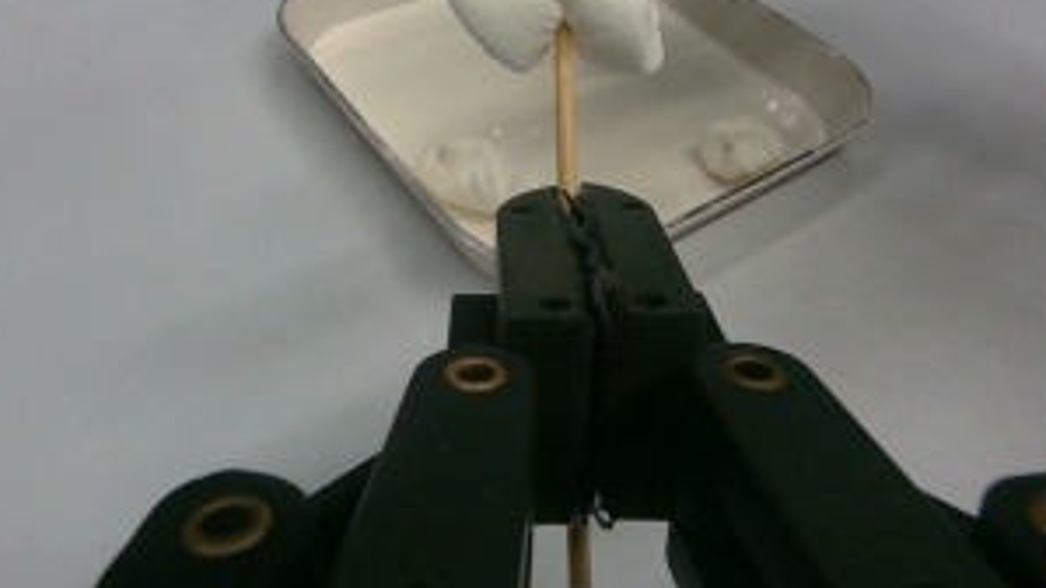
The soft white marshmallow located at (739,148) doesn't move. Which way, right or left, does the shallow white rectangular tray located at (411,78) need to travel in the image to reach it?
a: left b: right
b
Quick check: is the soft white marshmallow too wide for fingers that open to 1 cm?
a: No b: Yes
b
